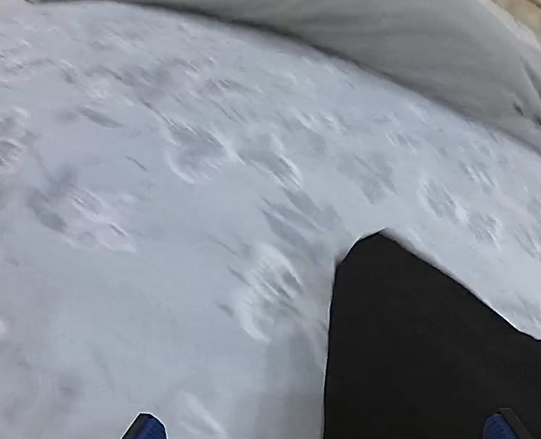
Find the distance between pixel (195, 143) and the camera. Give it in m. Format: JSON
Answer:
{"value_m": 0.446}
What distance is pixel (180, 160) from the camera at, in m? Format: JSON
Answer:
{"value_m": 0.413}
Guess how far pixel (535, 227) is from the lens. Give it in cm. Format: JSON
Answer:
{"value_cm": 59.5}
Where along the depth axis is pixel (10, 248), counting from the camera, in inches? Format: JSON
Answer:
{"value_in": 10.7}
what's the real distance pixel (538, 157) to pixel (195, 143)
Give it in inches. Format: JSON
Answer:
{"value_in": 34.5}
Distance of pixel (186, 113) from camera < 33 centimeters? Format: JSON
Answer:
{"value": false}
